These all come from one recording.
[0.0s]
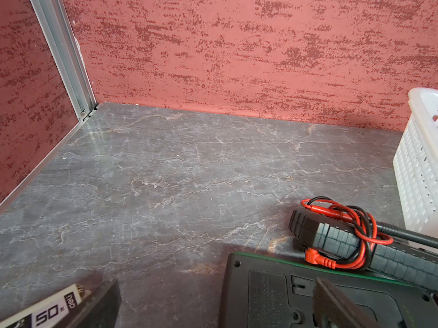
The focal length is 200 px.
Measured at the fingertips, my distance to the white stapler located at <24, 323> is 0.131 m.
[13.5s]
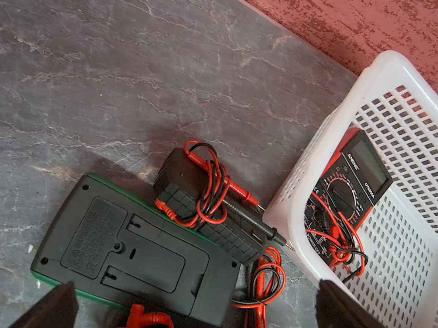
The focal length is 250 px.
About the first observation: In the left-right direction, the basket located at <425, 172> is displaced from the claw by 0.218 m right.
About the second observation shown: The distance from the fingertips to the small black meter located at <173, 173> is 0.123 m.
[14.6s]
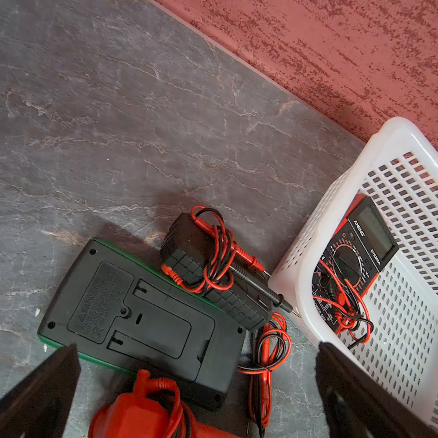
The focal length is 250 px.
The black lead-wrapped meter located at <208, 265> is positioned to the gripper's right.
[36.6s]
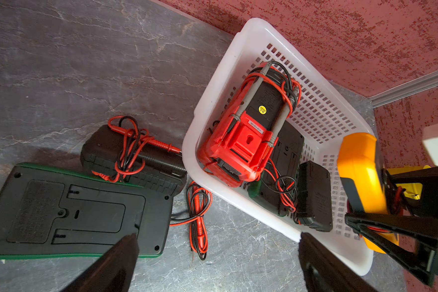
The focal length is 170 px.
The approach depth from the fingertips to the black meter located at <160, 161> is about 0.107 m.
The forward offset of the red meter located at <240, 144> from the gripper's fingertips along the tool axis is 0.127 m.
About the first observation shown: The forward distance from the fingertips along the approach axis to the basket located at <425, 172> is 0.123 m.
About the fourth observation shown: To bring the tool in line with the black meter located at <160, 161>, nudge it left.
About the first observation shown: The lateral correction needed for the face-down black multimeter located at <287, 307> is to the right.
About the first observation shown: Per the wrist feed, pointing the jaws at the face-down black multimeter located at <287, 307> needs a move down.
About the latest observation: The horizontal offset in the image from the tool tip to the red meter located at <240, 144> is 0.030 m right.
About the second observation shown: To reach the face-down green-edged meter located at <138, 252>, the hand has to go left.
